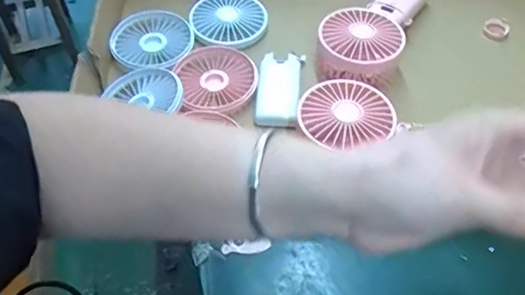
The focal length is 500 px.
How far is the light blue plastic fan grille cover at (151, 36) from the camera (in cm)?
54.9
